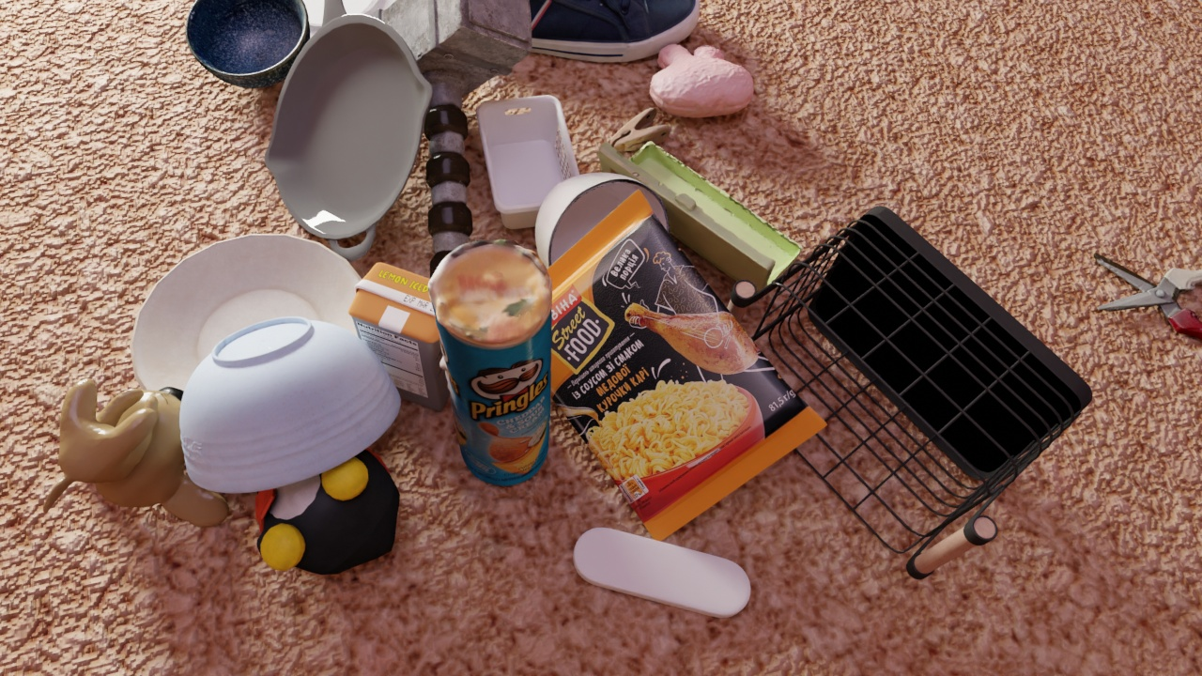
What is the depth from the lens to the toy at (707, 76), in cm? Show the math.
Edge pixels: (650, 82), (753, 82)
Real size across the view ≈ 10.6 cm
Apparent size = 753 - 650 = 103 px
Focal length ≈ 860 px
Distance = focal length * real size / apparent size = 860 * 10.6 / 103 = 88.5 cm
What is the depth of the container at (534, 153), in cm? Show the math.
Edge pixels: (506, 99), (533, 227)
Real size across the view ≈ 12.2 cm
Apparent size = sqrt((533 - 506)^2 + (227 - 99)^2) = 131 px
Distance = focal length * real size / apparent size = 860 * 12.2 / 131 = 80.1 cm
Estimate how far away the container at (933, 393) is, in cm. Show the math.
Edge pixels: (738, 282), (985, 543)
Real size across the view ≈ 27.4 cm
Apparent size = sqrt((985 - 738)^2 + (543 - 282)^2) = 359 px
Distance = focal length * real size / apparent size = 860 * 27.4 / 359 = 65.6 cm
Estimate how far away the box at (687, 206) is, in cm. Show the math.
Edge pixels: (600, 145), (780, 272)
Real size across the view ≈ 20.1 cm
Apparent size = sqrt((780 - 600)^2 + (272 - 145)^2) = 220 px
Distance = focal length * real size / apparent size = 860 * 20.1 / 220 = 78.6 cm
